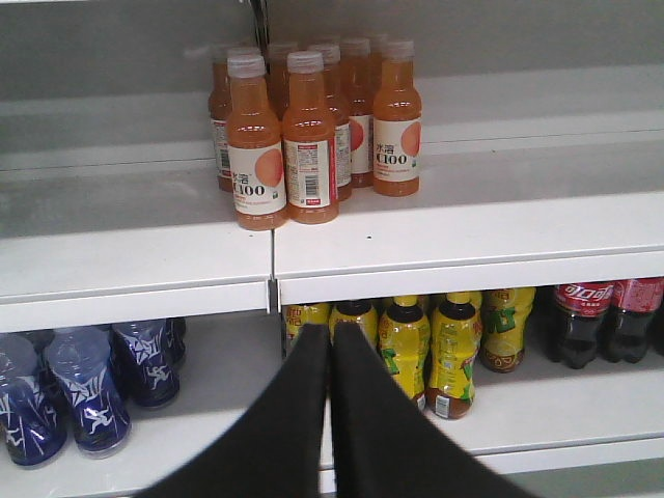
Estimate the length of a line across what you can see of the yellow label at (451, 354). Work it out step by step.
Physical size ≈ 5.4 cm
Opposite edges: (432, 352), (474, 357)
Size in the image = √((474 - 432)² + (357 - 352)²) = 42 px
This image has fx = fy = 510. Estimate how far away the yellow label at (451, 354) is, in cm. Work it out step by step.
Depth = focal length × physical size / size in the image = 510 × 5.4 / 42 = 65.6 cm
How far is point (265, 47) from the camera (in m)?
0.728
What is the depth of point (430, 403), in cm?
72.5
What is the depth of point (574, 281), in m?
0.557
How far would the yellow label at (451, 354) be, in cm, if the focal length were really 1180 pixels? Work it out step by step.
Depth = focal length × physical size / size in the image = 1180 × 5.4 / 42 = 151.7 cm
